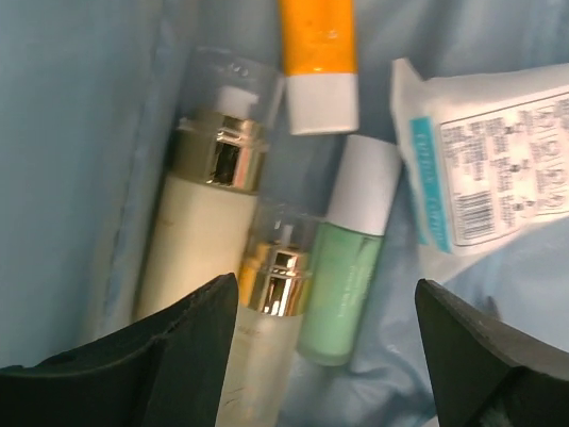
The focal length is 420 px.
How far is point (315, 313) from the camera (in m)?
0.215
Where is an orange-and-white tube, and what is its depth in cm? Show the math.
Pixel: (317, 2)
Edges: (284, 55), (355, 52)
Size in the image = sqrt((355 - 284)^2 + (55 - 52)^2) = 71 px
Real size: about 3.4 cm
Depth = focal length * real size / size in the image = 420 * 3.4 / 71 = 20.1 cm
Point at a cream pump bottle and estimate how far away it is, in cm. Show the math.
Pixel: (208, 199)
Edges: (165, 182), (255, 202)
Size in the image = sqrt((255 - 165)^2 + (202 - 182)^2) = 92 px
Real size: about 4.0 cm
Depth = focal length * real size / size in the image = 420 * 4.0 / 92 = 18.3 cm
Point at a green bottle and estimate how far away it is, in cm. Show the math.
Pixel: (352, 231)
Edges: (317, 362), (376, 140)
Size in the image = sqrt((376 - 317)^2 + (362 - 140)^2) = 230 px
Real size: about 12.0 cm
Depth = focal length * real size / size in the image = 420 * 12.0 / 230 = 21.9 cm
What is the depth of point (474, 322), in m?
0.101
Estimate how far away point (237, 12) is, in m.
0.195
